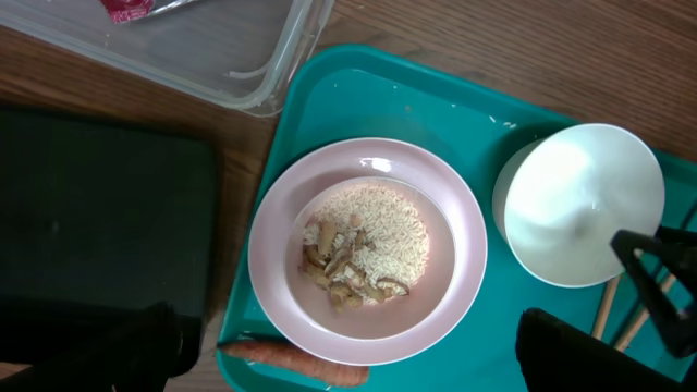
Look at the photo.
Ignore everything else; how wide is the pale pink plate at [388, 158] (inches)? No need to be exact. 7 inches
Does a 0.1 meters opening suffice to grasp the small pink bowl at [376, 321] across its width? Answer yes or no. no
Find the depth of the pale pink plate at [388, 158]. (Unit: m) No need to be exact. 0.27 meters
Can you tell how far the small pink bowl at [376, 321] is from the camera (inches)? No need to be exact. 11 inches
